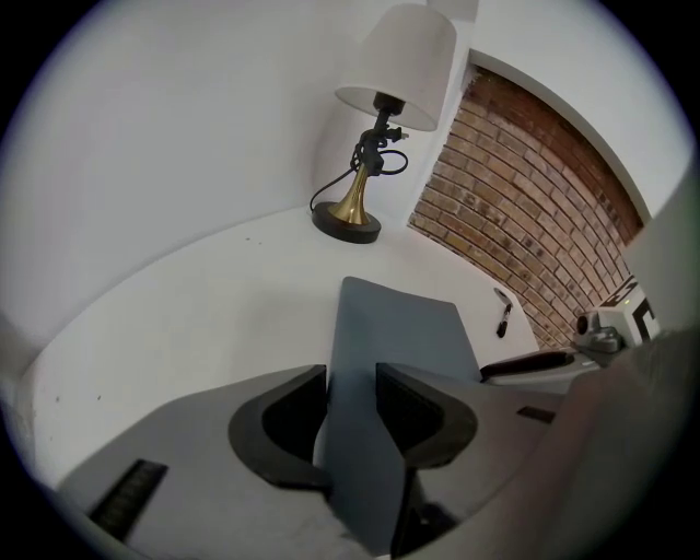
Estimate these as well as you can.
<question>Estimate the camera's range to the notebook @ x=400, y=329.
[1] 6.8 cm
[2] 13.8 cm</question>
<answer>2</answer>
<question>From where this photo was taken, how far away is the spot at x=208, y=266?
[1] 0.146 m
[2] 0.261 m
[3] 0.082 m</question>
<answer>1</answer>
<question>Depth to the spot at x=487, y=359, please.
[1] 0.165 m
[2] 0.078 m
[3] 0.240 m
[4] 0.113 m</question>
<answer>1</answer>
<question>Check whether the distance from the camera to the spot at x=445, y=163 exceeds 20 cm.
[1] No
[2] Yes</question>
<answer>2</answer>
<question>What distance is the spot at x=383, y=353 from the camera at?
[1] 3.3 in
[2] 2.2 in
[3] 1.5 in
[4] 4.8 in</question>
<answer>4</answer>
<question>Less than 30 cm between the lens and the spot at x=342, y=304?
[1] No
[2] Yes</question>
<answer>2</answer>
